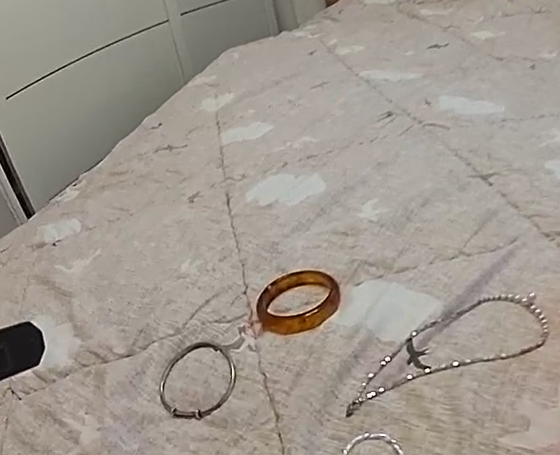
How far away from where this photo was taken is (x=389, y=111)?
79.4 cm

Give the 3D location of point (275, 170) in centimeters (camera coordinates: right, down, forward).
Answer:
(-0.7, -7.9, 68.8)

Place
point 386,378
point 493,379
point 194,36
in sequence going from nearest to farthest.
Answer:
point 493,379
point 386,378
point 194,36

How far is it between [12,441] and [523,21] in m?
1.341

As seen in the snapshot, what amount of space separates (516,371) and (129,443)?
0.301 m

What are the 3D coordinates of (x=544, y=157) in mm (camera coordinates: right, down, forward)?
(325, -102, 571)

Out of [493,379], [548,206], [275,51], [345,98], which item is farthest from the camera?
[275,51]

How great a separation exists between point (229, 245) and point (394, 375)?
264 millimetres

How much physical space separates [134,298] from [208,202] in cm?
19.7

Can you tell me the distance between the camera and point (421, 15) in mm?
1313

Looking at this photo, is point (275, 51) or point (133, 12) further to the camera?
point (133, 12)

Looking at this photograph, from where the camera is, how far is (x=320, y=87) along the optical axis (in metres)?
0.977

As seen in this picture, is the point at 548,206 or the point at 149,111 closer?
the point at 548,206

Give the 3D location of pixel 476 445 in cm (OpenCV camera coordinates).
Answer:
(12.2, 13.4, 27.5)

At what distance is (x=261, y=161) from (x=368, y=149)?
0.153 metres

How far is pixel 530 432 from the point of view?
0.269 metres

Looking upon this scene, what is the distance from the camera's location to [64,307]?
530mm

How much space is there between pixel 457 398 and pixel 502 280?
132 millimetres

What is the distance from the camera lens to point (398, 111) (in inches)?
30.98

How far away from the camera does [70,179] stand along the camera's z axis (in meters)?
1.297

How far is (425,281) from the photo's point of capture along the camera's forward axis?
41.5cm

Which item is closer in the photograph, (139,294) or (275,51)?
(139,294)

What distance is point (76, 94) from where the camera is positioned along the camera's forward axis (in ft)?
4.206
